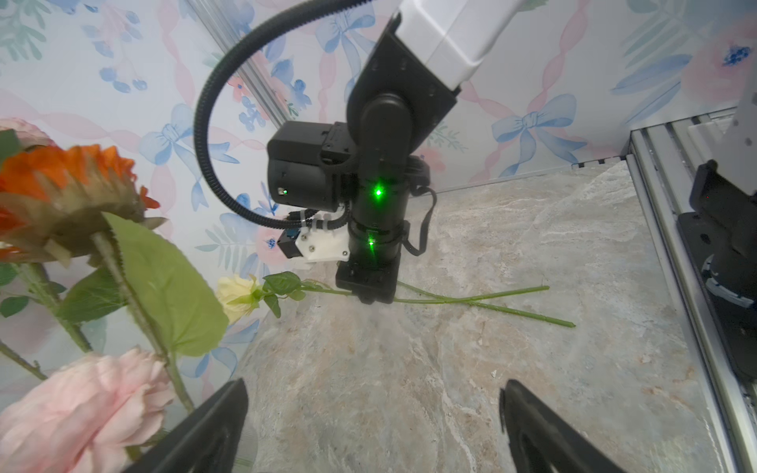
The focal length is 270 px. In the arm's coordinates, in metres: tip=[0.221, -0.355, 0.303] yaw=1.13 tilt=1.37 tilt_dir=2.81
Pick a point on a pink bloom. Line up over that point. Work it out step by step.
Pink bloom: at (93, 411)
Going straight down, the gripper lands: below the picture
Error right in the picture ≈ -0.142 m
Error up in the picture ≈ 0.014 m
Picture right, in the arm's axes = (cos(yaw), sin(yaw)) = (cos(1.13), sin(1.13)) = (0.427, 0.904)
Picture up, in the arm's axes = (-sin(yaw), cos(yaw)) = (-0.904, 0.427)
Move = error right × picture right + error up × picture up = -0.142 × (0.427, 0.904) + 0.014 × (-0.904, 0.427) = (-0.073, -0.122) m
Goal = tip + move = (0.221, -0.355) + (-0.073, -0.122) = (0.148, -0.477) m
Distance to move = √((-0.073)² + (-0.122)²) = 0.142 m
Lined up before the move (within 0.02 m)? 0.142 ≥ 0.02, so no
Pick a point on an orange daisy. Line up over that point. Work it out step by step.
Orange daisy: at (59, 188)
Going straight down, the gripper lands: below the picture
Error right in the picture ≈ -0.144 m
Error up in the picture ≈ 0.098 m
Picture right, in the arm's axes = (cos(yaw), sin(yaw)) = (cos(1.13), sin(1.13)) = (0.427, 0.904)
Picture up, in the arm's axes = (-sin(yaw), cos(yaw)) = (-0.904, 0.427)
Move = error right × picture right + error up × picture up = -0.144 × (0.427, 0.904) + 0.098 × (-0.904, 0.427) = (-0.150, -0.088) m
Goal = tip + move = (0.221, -0.355) + (-0.150, -0.088) = (0.071, -0.443) m
Distance to move = √((-0.150)² + (-0.088)²) = 0.174 m
Lined up before the move (within 0.02 m)? 0.174 ≥ 0.02, so no
